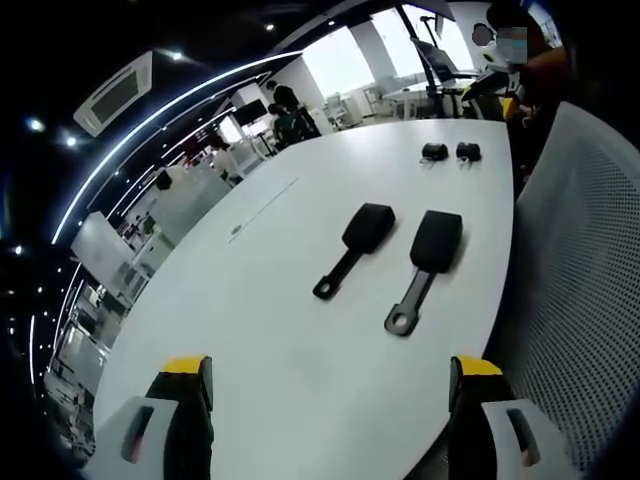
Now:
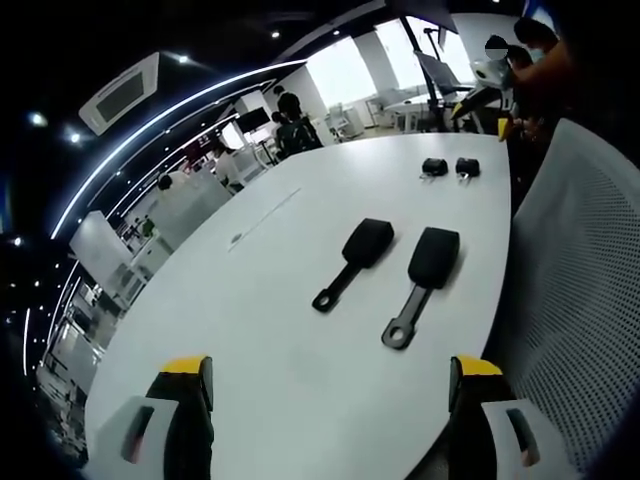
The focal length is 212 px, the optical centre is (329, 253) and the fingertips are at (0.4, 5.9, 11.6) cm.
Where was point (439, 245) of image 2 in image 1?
[441, 228]
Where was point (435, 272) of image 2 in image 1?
[438, 256]
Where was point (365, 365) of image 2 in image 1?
[367, 355]
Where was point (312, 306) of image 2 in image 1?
[313, 293]
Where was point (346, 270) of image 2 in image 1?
[347, 256]
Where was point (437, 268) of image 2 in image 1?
[440, 252]
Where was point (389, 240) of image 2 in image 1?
[390, 225]
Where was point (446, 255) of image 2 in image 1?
[449, 238]
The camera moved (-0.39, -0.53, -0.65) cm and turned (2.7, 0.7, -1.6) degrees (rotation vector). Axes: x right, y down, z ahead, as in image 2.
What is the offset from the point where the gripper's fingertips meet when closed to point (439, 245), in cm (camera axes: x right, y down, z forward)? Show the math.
In image 1: (441, 228)
Lens distortion: small
Corrected for the turn = (441, 228) rotated by (-2.7, -0.7, 1.6) degrees = (438, 241)
Parallax in y = 241 - 245 = -4 px, too small to triangulate
Estimated depth ≈ 22.8 cm
Right of the camera ≈ 13.0 cm
Down from the camera ≈ -1.0 cm
Offset = (right, down, depth) - fingertips = (13.0, -1.0, 22.8) - (0.4, 5.9, 11.6) = (12.6, -6.9, 11.2) cm
Is that point where the fingertips would close? no
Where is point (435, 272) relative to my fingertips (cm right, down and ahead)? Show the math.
In image 1: (438, 256)
Lens distortion: small
Corrected for the turn = (438, 256) rotated by (-2.7, -0.7, 1.6) degrees = (435, 269)
Parallax in y = 269 - 272 = -3 px, too small to triangulate
Estimated depth ≈ 21.3 cm
Right of the camera ≈ 11.6 cm
Down from the camera ≈ 2.1 cm
Offset = (right, down, depth) - fingertips = (11.6, 2.1, 21.3) - (0.4, 5.9, 11.6) = (11.2, -3.8, 9.7) cm
Is that point where the fingertips would close? no
